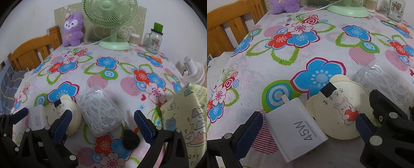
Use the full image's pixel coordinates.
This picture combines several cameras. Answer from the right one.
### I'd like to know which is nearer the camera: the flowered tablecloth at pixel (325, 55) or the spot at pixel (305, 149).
the spot at pixel (305, 149)

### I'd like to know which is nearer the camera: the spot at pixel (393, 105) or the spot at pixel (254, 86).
the spot at pixel (393, 105)

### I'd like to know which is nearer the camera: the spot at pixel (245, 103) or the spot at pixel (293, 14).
the spot at pixel (245, 103)

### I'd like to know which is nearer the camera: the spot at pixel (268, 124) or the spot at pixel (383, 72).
the spot at pixel (268, 124)

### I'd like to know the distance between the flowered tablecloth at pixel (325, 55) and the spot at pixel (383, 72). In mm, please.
106 mm

